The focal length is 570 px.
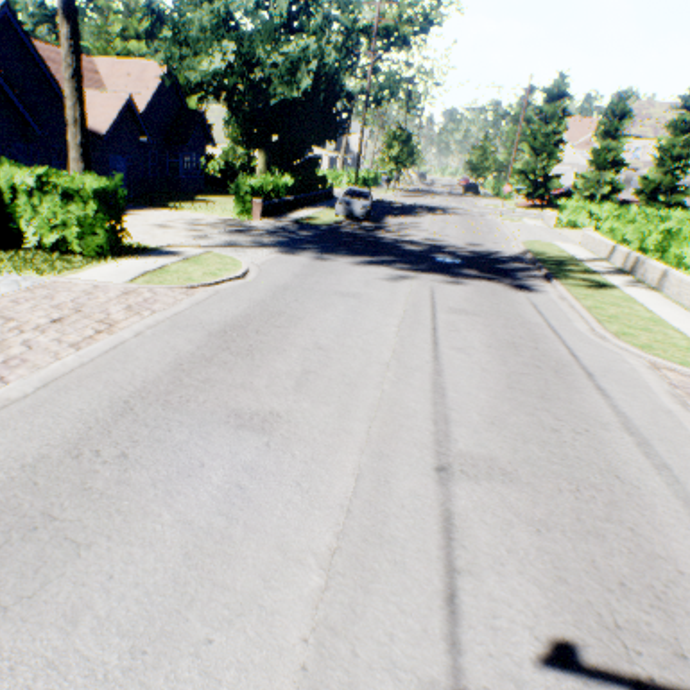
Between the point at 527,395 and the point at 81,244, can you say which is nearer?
the point at 527,395

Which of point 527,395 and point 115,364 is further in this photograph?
point 527,395

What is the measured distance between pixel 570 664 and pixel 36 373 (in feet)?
23.3

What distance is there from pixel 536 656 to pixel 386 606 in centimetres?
111

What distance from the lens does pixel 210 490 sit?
5.63m

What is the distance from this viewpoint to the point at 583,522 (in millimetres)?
6112

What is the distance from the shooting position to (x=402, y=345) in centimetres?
1123

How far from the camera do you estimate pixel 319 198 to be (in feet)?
136

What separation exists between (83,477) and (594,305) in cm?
1476

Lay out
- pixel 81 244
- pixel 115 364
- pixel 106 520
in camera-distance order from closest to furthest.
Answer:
1. pixel 106 520
2. pixel 115 364
3. pixel 81 244

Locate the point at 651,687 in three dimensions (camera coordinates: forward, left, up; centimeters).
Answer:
(417, -211, -240)

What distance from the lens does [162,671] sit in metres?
3.57

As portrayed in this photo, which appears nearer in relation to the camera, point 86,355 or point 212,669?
point 212,669

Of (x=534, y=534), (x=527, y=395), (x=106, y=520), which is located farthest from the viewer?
(x=527, y=395)

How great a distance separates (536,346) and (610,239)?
20.1 meters

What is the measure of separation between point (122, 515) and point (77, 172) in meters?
13.0

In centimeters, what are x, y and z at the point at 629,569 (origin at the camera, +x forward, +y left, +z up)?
(547, -256, -205)

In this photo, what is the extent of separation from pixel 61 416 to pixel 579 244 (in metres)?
30.3

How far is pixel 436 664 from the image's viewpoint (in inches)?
159

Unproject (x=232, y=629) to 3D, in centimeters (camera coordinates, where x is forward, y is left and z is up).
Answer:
(401, 83, -207)

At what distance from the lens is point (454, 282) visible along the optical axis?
715 inches

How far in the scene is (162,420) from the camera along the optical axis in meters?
6.91

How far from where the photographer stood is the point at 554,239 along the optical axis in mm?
33852
